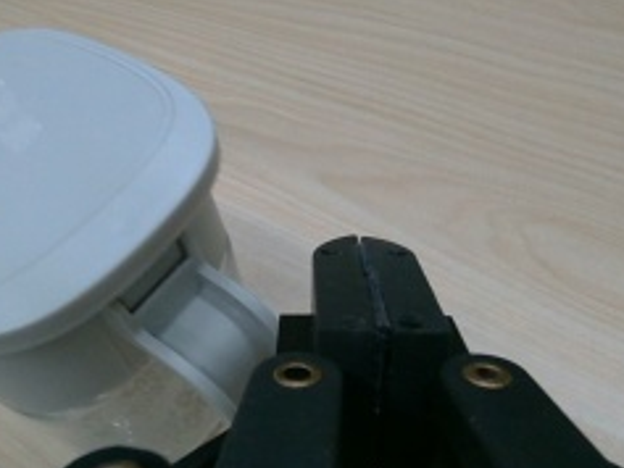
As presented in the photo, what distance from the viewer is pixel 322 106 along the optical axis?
0.965 ft

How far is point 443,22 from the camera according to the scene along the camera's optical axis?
332 mm

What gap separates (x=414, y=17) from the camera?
13.23 inches

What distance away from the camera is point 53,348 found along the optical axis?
10.6cm

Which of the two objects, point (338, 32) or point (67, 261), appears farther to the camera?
point (338, 32)

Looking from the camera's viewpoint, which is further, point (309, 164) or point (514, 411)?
point (309, 164)

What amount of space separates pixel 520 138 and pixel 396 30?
4.15 inches

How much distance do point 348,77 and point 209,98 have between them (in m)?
0.075

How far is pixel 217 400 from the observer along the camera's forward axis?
99mm

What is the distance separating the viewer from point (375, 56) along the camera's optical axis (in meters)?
0.317

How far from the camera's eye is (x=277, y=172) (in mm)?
269

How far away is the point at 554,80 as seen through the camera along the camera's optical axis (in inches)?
11.58

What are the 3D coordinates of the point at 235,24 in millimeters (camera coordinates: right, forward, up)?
(-46, 345, 125)

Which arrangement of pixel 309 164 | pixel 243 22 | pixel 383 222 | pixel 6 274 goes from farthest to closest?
pixel 243 22
pixel 309 164
pixel 383 222
pixel 6 274

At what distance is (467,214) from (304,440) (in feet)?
0.657

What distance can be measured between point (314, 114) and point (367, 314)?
22.0cm

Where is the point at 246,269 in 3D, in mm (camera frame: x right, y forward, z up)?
(-27, 237, -15)

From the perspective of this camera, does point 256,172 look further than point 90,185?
Yes

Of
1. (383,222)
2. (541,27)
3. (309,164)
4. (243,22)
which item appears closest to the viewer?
(383,222)

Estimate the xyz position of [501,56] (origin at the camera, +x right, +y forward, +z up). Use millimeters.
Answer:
(102, 309, 95)

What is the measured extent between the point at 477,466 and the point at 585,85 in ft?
0.909

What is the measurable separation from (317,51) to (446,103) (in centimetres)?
8.2

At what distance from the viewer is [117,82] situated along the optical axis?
13.0 cm
